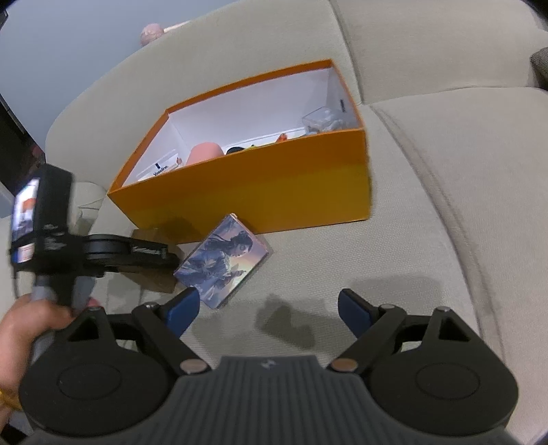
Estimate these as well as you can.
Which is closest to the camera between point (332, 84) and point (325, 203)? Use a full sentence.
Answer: Of point (325, 203) and point (332, 84), the one nearer the lens is point (325, 203).
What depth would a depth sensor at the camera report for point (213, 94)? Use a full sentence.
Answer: The estimated depth of point (213, 94) from the camera is 36.8 cm.
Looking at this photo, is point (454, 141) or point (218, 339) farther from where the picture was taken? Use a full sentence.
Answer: Out of point (454, 141) and point (218, 339), the one further from the camera is point (454, 141).
